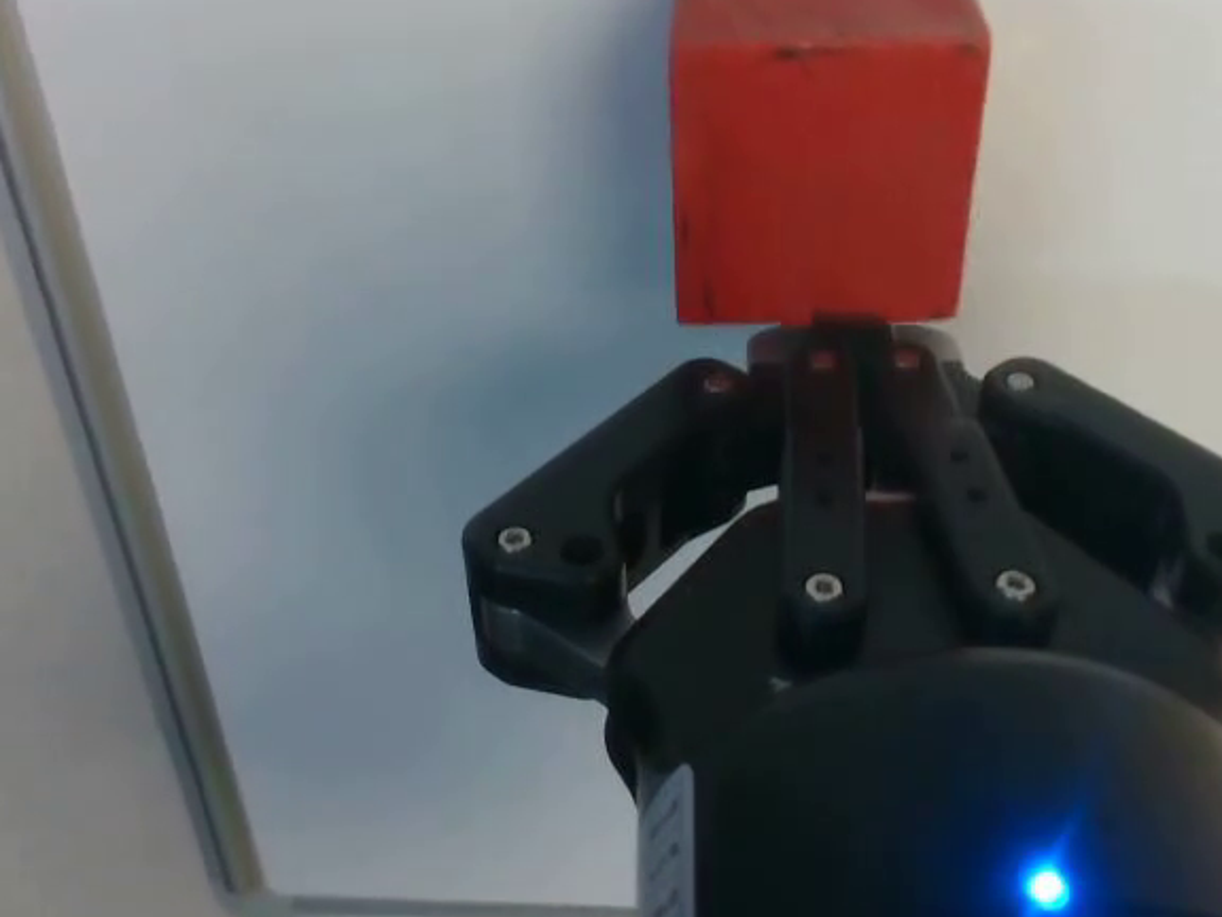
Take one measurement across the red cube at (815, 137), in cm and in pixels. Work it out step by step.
True size ≈ 4.2 cm
Edge pixels: (671, 137), (979, 137)
Size in pixels = 979 − 671 = 308 px
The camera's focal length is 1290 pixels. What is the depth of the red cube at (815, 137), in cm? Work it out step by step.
Depth = focal length × true size / size in pixels = 1290 × 4.2 / 308 = 17.6 cm
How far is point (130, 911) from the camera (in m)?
0.448
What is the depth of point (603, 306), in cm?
28.7
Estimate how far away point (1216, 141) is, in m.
0.259
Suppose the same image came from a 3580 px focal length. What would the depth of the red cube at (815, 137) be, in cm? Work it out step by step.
Depth = focal length × true size / size in pixels = 3580 × 4.2 / 308 = 48.8 cm
